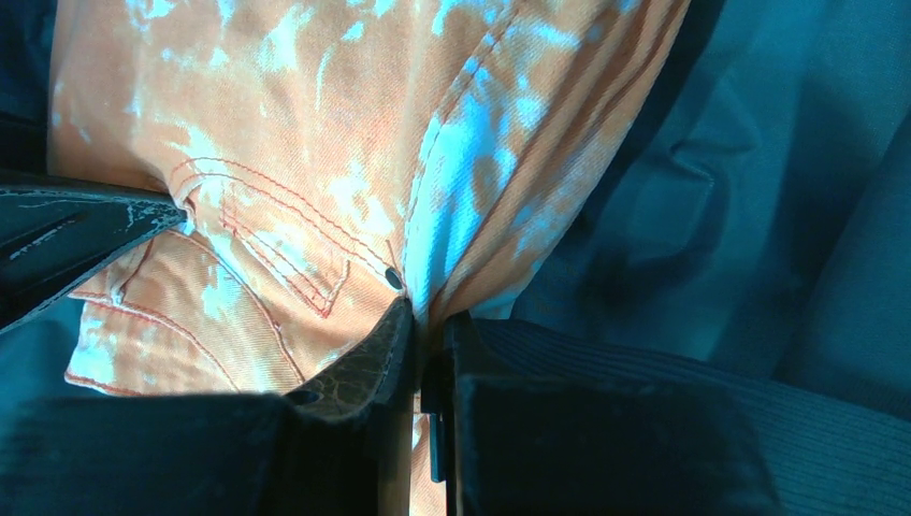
- Estimate how much forward motion is left before the fingertips draw level with the cloth at [371, 137]. (Unit: cm) Use a full sentence.
- Looking down the gripper's axis, the fingertips are behind the cloth at [371, 137] by 3.0 centimetres.
- Should you shift left or right to be lined up with the cloth at [371, 137]? Use a full sentence.
- The cloth at [371, 137] lies to the gripper's left.
